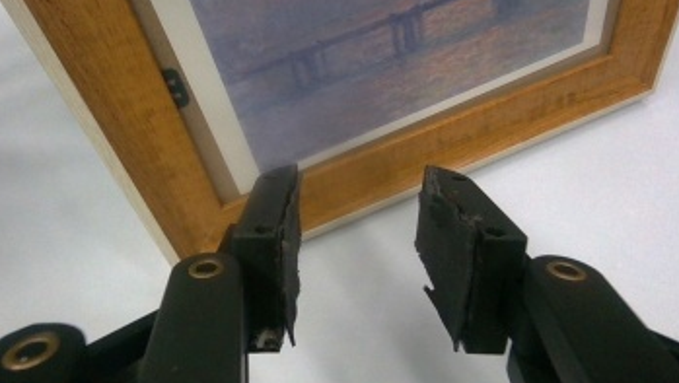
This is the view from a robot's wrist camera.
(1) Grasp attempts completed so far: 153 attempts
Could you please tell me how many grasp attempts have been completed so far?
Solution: So far, 153 grasp attempts have been completed.
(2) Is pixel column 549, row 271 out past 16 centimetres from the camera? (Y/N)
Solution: N
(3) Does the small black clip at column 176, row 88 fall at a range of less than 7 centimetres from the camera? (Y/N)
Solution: N
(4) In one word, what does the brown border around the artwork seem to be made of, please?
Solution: Wood
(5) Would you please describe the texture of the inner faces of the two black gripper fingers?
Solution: They look rough and worn, with ragged, torn edges.
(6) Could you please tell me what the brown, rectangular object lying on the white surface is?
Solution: A picture frame
